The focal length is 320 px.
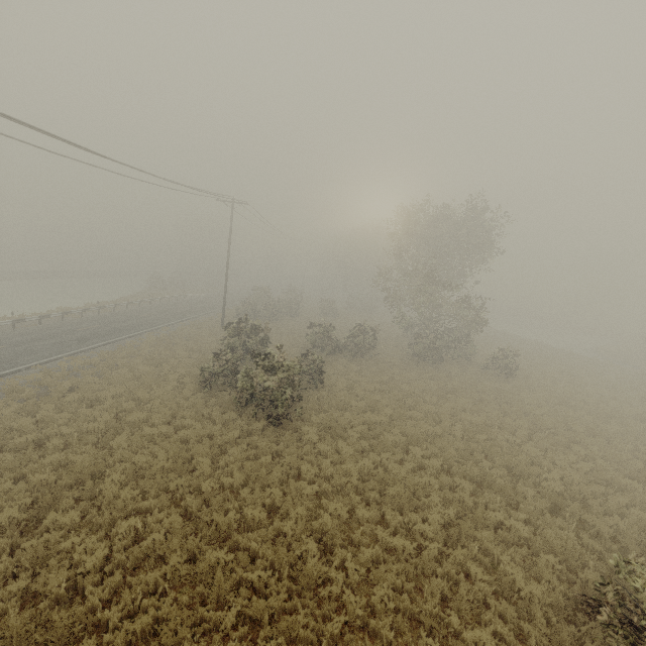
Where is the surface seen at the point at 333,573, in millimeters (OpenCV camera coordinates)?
(247, 5855, 7539)

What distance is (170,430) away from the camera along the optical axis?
42.3 feet

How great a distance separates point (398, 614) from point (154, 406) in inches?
477

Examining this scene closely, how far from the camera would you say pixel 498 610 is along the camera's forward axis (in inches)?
287

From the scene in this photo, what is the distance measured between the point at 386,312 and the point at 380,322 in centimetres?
1272

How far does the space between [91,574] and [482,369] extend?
2708 centimetres

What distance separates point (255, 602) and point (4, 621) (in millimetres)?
4830

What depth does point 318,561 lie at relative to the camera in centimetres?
791

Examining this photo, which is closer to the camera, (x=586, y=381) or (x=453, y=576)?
(x=453, y=576)

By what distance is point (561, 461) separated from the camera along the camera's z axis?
13391 mm

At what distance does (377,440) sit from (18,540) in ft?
37.6

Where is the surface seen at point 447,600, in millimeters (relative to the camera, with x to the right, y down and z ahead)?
(2940, 6534, 7617)

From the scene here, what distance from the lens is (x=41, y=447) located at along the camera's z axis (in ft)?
37.9

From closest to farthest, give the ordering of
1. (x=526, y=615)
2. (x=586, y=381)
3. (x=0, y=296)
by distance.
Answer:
(x=526, y=615), (x=586, y=381), (x=0, y=296)

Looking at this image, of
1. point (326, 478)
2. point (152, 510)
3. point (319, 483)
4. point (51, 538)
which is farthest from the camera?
point (326, 478)

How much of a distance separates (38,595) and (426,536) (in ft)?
30.4

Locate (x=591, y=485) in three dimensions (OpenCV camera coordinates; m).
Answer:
(10.06, 6.06, 12.08)

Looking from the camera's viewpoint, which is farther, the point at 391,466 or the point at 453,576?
the point at 391,466

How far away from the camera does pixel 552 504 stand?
1082 cm

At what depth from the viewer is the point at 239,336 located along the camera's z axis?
66.0 feet

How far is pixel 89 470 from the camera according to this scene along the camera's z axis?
396 inches

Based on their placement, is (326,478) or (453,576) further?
(326,478)

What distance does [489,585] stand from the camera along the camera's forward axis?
781 centimetres
